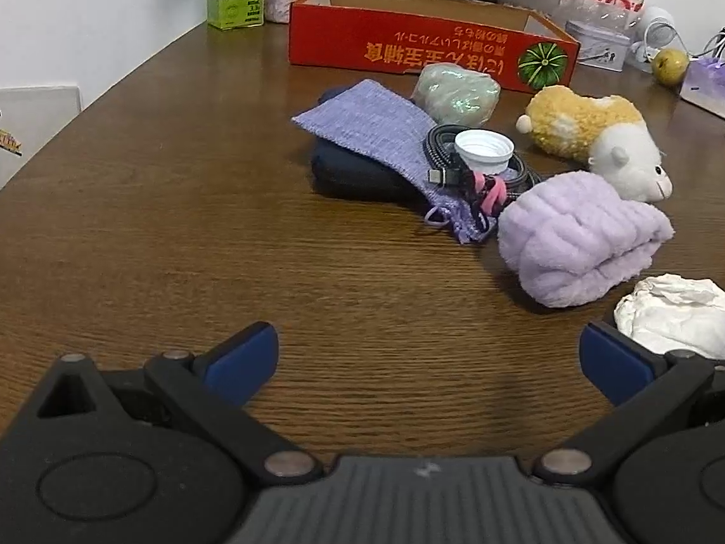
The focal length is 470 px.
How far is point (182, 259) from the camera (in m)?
0.22
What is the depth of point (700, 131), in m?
0.56
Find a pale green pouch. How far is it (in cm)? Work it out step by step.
Pixel: (457, 94)
Edges: (416, 84), (494, 108)
Apparent size = √((494 − 416)² + (108 − 84)²) = 82 px
Real size ≈ 6.6 cm
Depth = focal length × real size ÷ apparent size = 470 × 6.6 ÷ 82 = 37.8 cm
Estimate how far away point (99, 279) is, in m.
0.20
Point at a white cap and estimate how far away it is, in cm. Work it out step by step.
Pixel: (483, 151)
Edges: (454, 145), (511, 157)
Apparent size = √((511 − 454)² + (157 − 145)²) = 58 px
Real size ≈ 4.0 cm
Depth = focal length × real size ÷ apparent size = 470 × 4.0 ÷ 58 = 32.4 cm
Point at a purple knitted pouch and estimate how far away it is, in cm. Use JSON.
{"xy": [369, 123], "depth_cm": 30.3}
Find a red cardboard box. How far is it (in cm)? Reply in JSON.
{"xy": [432, 47], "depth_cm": 49.8}
